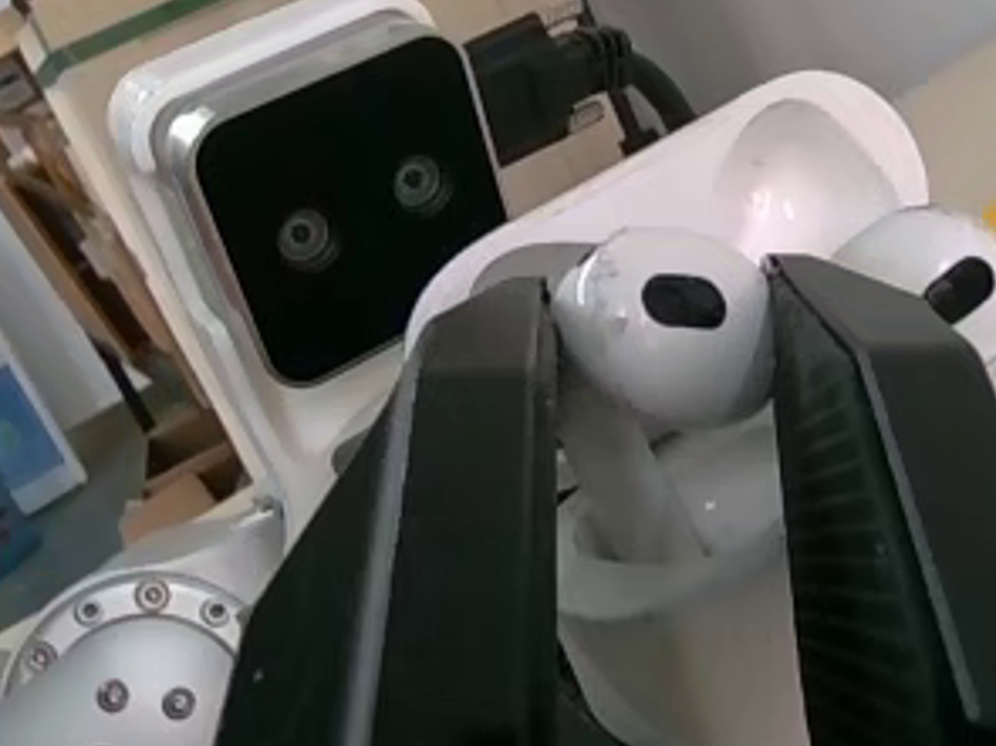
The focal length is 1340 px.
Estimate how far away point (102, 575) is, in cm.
25.3
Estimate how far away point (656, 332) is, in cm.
9.4
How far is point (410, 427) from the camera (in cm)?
7.3
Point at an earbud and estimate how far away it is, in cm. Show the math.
Location: (660, 315)
Opposite edges: (663, 231), (663, 423)
Size in the image = 423 - 231 = 192 px
Physical size ≈ 1.4 cm
Depth = focal length * physical size / size in the image = 1340 * 1.4 / 192 = 9.8 cm
